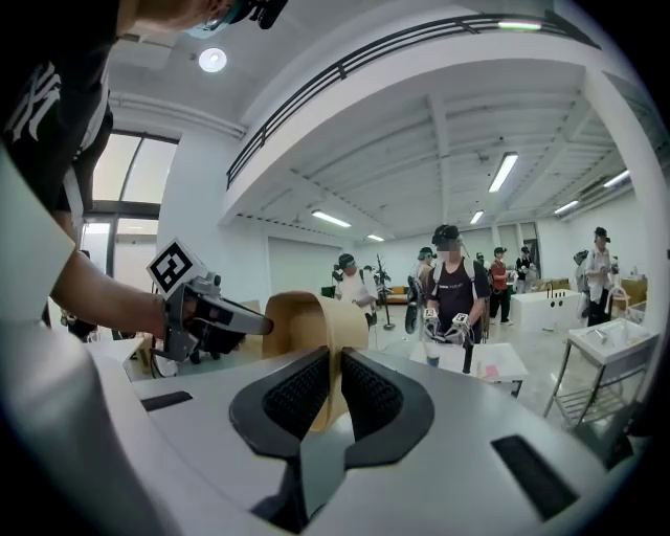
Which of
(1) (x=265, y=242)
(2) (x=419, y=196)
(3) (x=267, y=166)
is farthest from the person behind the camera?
(1) (x=265, y=242)

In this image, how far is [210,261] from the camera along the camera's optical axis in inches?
103.85

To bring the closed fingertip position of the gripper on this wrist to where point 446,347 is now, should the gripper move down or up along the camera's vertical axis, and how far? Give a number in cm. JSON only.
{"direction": "down", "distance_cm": 48.7}

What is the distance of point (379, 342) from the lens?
2810 millimetres

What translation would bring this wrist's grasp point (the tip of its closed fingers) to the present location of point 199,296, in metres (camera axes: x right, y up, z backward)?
(-0.186, 0.017, -0.074)

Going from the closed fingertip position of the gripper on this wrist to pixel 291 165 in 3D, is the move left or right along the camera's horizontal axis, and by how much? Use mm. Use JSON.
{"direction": "left", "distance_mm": 497}

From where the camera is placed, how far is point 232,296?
9.675ft

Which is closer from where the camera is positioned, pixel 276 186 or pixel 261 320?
pixel 261 320

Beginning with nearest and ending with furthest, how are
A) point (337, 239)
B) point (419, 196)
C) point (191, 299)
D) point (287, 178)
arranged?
point (191, 299), point (287, 178), point (419, 196), point (337, 239)

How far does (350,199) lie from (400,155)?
4.609ft

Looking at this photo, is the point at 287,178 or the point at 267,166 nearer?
the point at 267,166

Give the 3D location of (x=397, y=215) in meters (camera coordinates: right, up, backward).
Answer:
(1.619, 1.493, -3.966)

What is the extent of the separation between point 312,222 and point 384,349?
3.450 m

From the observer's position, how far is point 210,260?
103.91 inches

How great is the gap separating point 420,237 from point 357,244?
8.098 ft

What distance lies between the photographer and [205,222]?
255.1 cm

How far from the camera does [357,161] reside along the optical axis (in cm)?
189.4

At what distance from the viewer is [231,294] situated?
2.936m

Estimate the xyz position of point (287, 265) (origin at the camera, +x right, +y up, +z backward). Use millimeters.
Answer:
(-1367, 150, -4268)

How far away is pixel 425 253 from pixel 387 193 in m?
1.489

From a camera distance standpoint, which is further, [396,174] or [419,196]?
[419,196]

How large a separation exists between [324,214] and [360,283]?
160.1 cm

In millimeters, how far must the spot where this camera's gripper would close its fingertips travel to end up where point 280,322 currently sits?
154

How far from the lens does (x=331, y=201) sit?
9.169 feet

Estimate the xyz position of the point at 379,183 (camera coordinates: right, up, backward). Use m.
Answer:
(0.729, 1.491, -2.464)

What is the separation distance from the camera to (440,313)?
1.089m

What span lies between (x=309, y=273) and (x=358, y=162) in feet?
11.688
